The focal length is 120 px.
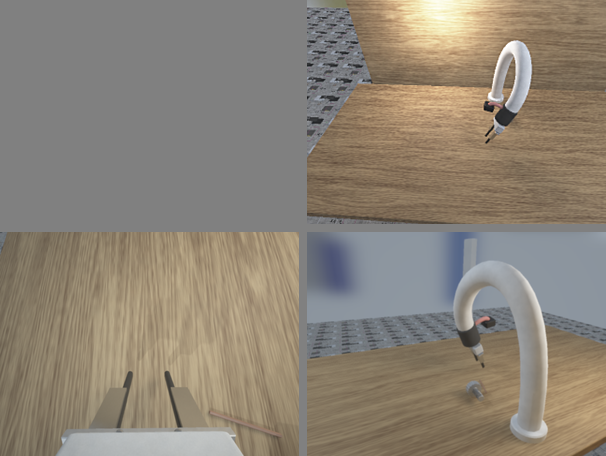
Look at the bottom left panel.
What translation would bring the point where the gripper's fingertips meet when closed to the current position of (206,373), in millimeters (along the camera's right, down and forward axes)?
(83, 1, 9)

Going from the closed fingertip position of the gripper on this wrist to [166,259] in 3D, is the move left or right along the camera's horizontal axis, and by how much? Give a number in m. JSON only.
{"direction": "right", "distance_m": 0.032}

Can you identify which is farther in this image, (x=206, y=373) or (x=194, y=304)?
(x=194, y=304)

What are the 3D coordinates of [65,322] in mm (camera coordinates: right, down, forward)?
(-158, -41, 225)

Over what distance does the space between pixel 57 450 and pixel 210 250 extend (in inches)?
16.07

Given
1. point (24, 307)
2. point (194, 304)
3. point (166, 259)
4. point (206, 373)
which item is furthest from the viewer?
point (24, 307)

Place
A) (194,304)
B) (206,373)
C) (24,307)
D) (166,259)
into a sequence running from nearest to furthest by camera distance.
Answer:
(206,373), (194,304), (166,259), (24,307)

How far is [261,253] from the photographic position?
20.0cm

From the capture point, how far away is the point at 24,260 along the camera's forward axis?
0.278 meters

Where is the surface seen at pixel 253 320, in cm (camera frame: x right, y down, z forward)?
(15.5, -3.5, 17.8)

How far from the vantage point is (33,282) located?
0.847 ft

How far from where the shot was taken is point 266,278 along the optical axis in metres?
0.190

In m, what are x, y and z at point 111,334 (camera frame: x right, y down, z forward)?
(-0.066, -0.015, 0.206)

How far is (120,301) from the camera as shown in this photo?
0.714 feet

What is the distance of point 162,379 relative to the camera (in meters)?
0.178

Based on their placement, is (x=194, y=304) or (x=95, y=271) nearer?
(x=194, y=304)

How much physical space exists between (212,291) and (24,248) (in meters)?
0.437

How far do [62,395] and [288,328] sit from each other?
35.3 centimetres

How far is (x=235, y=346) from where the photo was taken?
6.85 inches

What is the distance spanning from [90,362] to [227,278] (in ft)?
0.876

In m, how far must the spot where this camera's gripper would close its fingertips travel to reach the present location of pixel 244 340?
0.146

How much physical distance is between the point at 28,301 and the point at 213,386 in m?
0.380

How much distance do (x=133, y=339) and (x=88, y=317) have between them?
96mm

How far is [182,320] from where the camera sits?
0.194 meters

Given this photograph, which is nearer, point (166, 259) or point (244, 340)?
point (244, 340)

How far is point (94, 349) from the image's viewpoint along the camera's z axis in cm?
20.4
